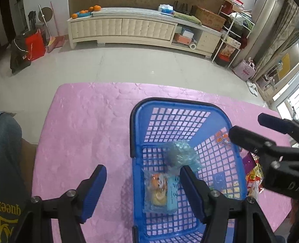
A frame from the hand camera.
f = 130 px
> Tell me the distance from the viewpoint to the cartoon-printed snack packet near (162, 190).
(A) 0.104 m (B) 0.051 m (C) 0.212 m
(C) 0.212 m
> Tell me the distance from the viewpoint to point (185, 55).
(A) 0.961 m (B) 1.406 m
(B) 1.406 m
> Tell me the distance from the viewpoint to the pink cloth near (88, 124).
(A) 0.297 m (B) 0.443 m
(A) 0.297 m
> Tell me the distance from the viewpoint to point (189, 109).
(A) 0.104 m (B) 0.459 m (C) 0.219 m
(C) 0.219 m
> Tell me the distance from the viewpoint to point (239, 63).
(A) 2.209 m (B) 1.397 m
(B) 1.397 m
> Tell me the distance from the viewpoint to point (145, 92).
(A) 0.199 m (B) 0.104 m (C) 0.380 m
(C) 0.380 m
